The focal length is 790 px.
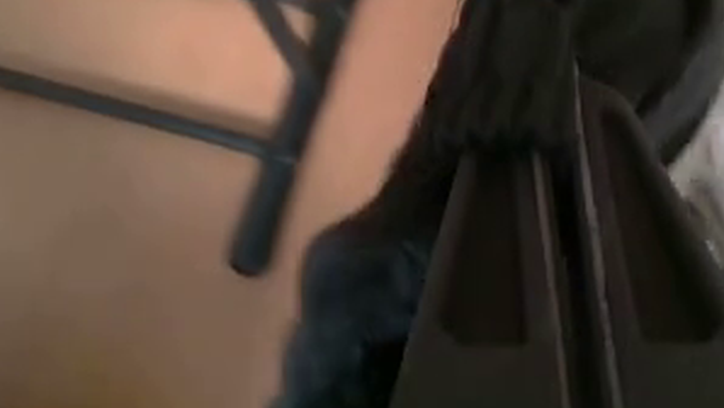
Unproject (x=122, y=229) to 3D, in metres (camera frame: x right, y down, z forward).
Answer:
(-0.228, 0.022, 0.822)

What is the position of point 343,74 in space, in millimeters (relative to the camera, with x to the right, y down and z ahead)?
(-17, -135, 823)

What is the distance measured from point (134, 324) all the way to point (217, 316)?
78 millimetres

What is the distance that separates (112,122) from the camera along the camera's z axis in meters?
0.845

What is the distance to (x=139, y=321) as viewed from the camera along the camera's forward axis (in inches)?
31.58

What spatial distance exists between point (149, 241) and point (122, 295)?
2.17 inches

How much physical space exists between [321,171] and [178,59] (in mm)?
195

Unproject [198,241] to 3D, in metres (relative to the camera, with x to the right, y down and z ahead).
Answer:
(-0.155, 0.034, 0.810)

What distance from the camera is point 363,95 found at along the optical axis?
2.680 feet

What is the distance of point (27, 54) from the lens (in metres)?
0.870

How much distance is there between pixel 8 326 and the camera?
817 mm

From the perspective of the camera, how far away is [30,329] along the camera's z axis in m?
0.814

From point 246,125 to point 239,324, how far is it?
197mm

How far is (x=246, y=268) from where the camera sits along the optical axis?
776 mm

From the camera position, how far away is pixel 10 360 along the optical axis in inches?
31.90

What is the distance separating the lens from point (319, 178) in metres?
0.806
